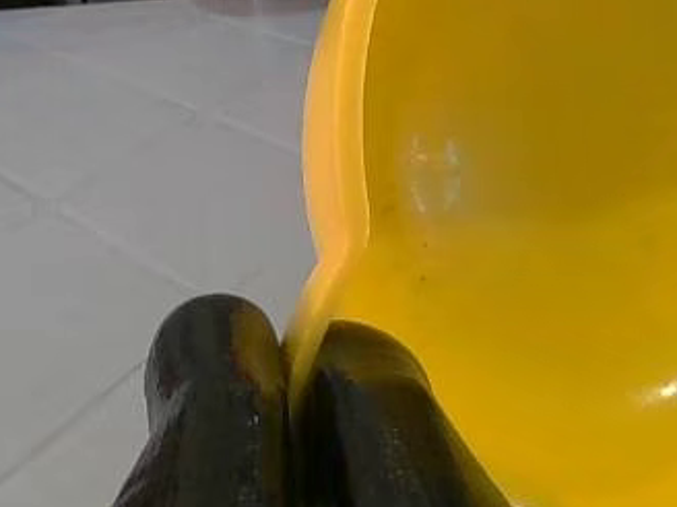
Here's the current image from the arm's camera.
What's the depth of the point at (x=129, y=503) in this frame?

6.4 centimetres

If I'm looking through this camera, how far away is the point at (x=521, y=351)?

15.1 centimetres

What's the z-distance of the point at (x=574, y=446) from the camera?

14.8 centimetres

